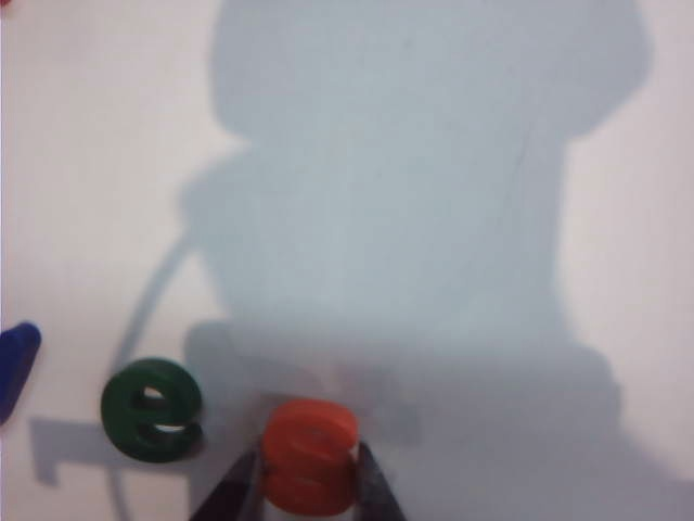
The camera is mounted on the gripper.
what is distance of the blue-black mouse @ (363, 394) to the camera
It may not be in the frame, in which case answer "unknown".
unknown
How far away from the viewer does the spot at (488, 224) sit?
I'd estimate 10 centimeters.
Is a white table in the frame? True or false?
True.
